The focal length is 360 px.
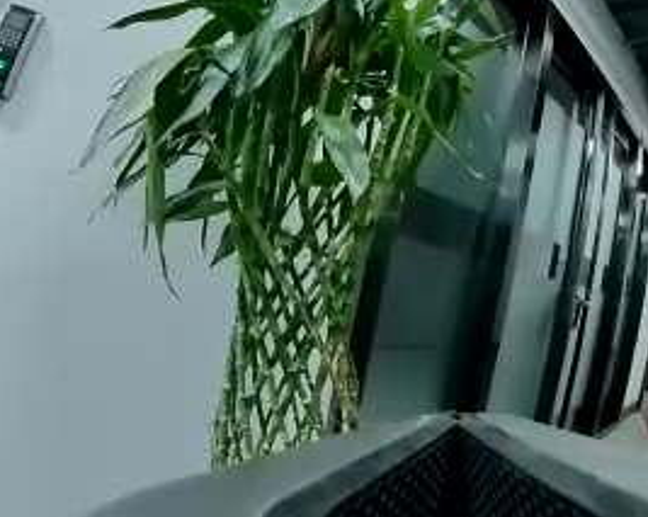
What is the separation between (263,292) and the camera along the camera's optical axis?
1.864ft

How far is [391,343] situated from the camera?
1243 millimetres

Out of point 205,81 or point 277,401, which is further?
point 277,401

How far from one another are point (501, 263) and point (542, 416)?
3.670ft

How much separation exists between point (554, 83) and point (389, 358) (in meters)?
1.661

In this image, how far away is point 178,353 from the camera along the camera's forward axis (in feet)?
2.994

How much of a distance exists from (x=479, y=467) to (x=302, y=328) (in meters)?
0.505

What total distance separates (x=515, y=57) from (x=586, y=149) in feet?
2.670

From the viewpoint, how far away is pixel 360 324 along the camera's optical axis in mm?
1116

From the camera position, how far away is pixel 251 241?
0.565 meters

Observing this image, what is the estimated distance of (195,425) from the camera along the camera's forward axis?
0.946m

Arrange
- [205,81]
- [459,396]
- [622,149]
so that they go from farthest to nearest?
[622,149] > [459,396] > [205,81]

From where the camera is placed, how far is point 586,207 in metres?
1.716

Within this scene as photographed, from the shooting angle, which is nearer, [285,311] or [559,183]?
[285,311]

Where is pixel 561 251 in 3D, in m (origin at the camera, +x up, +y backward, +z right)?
(0.030, -1.746, 1.309)

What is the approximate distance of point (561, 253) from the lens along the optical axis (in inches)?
68.85

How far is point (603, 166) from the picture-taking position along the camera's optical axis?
177.2 cm

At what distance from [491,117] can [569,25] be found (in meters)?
0.868

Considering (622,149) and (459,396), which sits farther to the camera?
(622,149)

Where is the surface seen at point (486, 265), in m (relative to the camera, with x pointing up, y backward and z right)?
(-0.036, -1.433, 0.674)

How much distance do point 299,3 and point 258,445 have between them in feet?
2.015

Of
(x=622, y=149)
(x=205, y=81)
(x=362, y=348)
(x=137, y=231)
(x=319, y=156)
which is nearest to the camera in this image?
(x=205, y=81)

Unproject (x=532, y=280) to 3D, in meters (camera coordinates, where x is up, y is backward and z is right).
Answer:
(-0.123, -1.625, 1.028)
